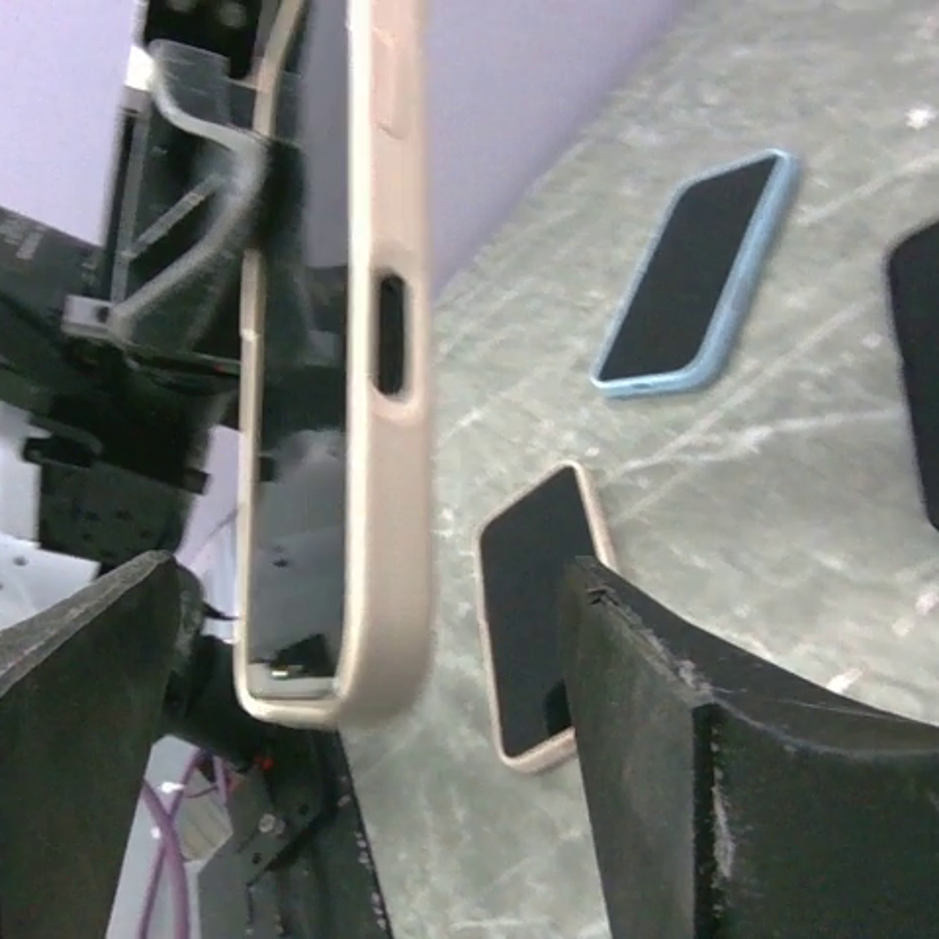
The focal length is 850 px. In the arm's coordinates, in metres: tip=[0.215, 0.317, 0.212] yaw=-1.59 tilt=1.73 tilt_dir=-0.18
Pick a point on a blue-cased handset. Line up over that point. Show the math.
Blue-cased handset: at (697, 265)
Where the gripper would land: (370, 572)
Offset right in the picture ≈ 0.056 m
Offset up in the picture ≈ 0.314 m
Picture right, in the arm's axes = (cos(yaw), sin(yaw)) = (cos(-1.59), sin(-1.59)) = (-0.019, -1.000)
Picture up, in the arm's axes = (-sin(yaw), cos(yaw)) = (1.000, -0.019)
Move = offset right × picture right + offset up × picture up = 0.056 × (-0.019, -1.000) + 0.314 × (1.000, -0.019) = (0.313, -0.062) m
New position = tip + move = (0.215, 0.317) + (0.313, -0.062) = (0.528, 0.255) m
Distance to move = √(0.313² + (-0.062)²) = 0.319 m
Lined up before moving (within 0.02 m)? 0.319 ≥ 0.02, so no
